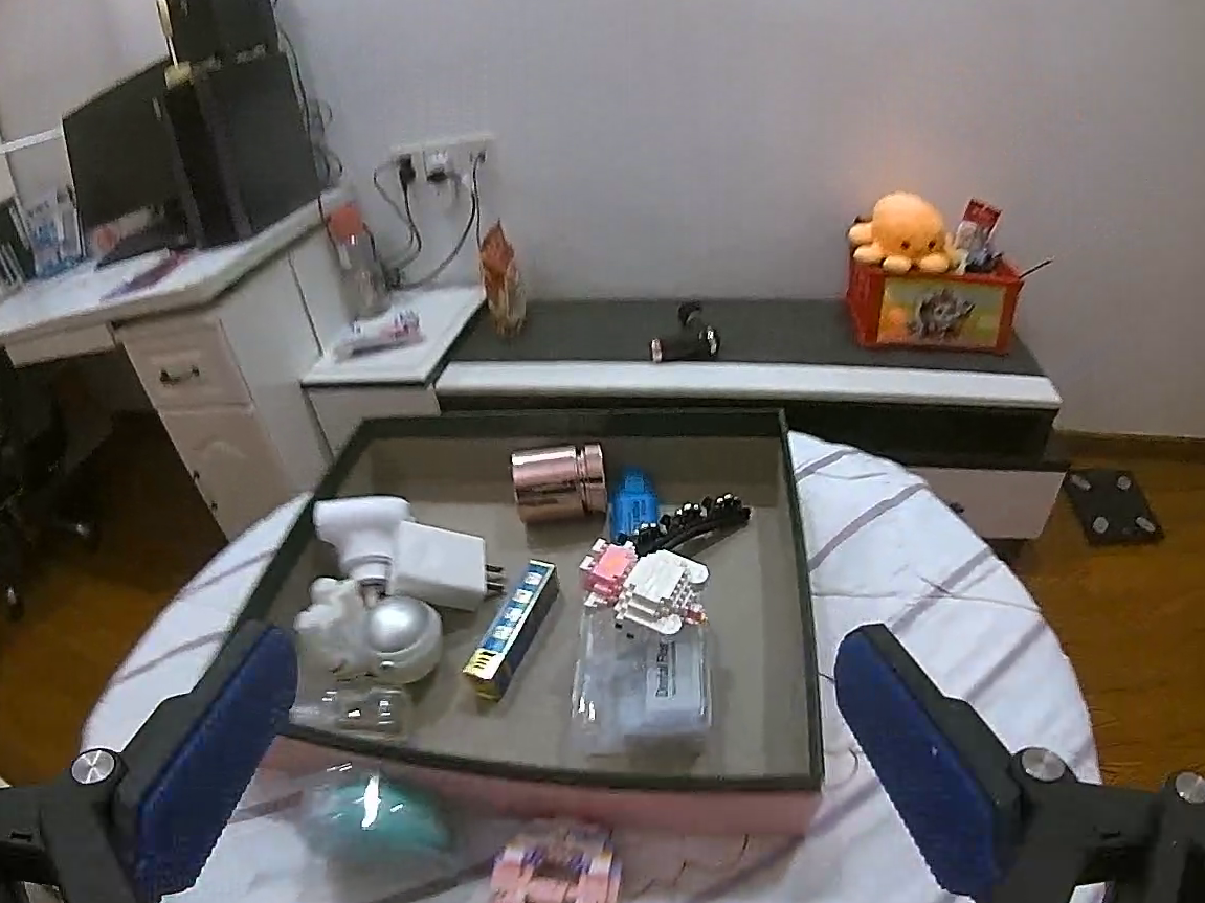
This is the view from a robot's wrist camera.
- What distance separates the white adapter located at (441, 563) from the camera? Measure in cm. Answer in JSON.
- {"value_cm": 33.7}
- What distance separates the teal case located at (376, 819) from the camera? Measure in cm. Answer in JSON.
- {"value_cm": 21.8}
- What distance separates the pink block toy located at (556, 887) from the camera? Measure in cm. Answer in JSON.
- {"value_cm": 20.7}
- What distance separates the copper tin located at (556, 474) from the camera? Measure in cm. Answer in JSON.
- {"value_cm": 37.7}
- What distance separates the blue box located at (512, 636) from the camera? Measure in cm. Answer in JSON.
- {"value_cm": 31.0}
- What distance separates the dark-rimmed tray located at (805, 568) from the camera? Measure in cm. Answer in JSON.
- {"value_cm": 27.4}
